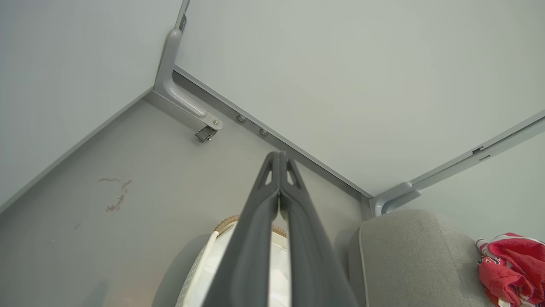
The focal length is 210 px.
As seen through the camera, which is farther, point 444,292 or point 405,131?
point 405,131

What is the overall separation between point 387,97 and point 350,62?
15.8 centimetres

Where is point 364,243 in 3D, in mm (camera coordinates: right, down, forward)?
(268, 290, 599)

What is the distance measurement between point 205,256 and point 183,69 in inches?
21.89

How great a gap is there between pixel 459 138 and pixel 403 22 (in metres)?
0.438

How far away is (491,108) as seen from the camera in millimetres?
570

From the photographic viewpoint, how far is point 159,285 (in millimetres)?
383

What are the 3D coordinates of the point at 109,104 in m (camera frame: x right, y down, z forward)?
(-0.319, -0.079, 0.391)

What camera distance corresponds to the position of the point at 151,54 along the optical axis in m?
0.429

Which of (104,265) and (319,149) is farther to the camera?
(319,149)

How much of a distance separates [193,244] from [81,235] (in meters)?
0.208

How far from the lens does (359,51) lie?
53.2 centimetres

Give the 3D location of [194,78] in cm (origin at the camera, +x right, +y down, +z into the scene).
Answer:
(-25.3, -21.4, 65.7)

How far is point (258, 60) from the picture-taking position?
58.6 centimetres

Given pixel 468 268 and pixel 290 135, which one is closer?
pixel 468 268

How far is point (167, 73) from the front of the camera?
51.5 centimetres

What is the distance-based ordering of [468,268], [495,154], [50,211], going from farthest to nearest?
[495,154], [468,268], [50,211]

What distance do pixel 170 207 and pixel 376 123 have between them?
639mm

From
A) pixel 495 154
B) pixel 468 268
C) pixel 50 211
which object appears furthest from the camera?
pixel 495 154

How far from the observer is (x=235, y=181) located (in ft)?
2.039

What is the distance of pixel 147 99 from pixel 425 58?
0.770m

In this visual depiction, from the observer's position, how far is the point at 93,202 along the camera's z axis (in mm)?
396

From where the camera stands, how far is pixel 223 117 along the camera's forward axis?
74.8cm
